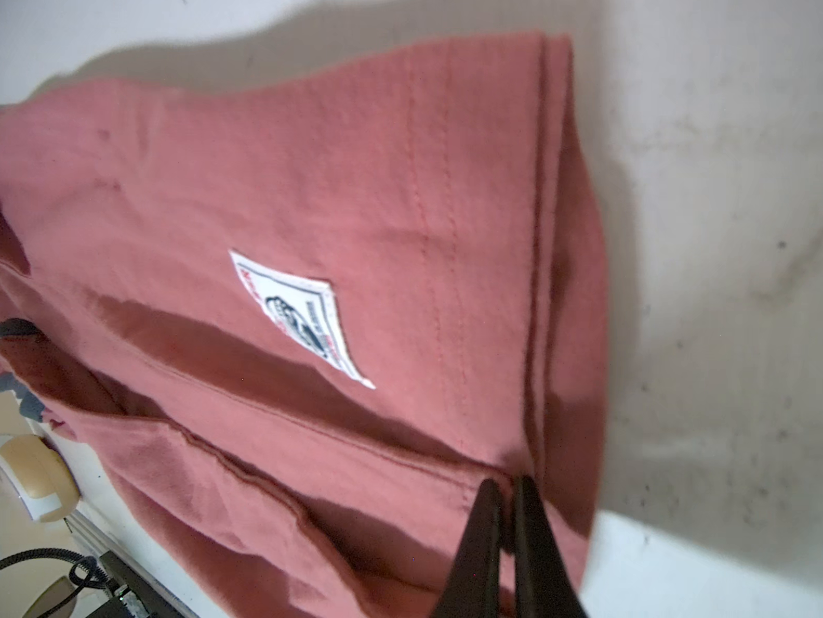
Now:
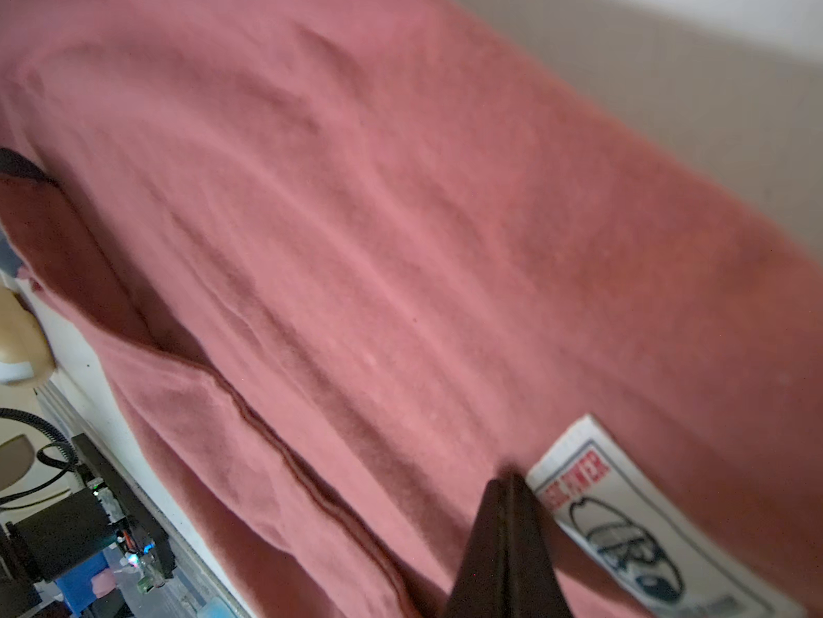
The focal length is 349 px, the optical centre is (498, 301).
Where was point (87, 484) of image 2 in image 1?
[114, 593]
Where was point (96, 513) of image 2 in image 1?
[123, 616]
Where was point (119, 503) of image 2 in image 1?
[142, 603]
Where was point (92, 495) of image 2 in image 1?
[118, 601]
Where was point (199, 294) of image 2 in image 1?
[124, 365]
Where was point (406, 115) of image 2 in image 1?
[145, 203]
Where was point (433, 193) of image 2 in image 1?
[173, 240]
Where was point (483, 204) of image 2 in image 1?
[194, 236]
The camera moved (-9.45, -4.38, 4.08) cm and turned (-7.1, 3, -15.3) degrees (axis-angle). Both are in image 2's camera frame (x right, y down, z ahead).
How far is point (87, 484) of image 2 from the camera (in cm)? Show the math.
In image 1: (114, 593)
Lens distortion: small, but non-square pixels can throw off triangulation
Depth ≈ 37.0 cm
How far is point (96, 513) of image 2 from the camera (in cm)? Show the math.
In image 1: (123, 616)
Lens distortion: small, but non-square pixels can throw off triangulation
Depth ≈ 35.7 cm
